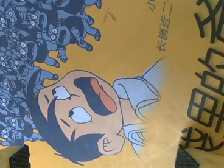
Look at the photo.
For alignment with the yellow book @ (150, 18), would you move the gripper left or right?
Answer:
right
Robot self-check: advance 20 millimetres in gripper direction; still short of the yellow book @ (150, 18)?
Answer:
no
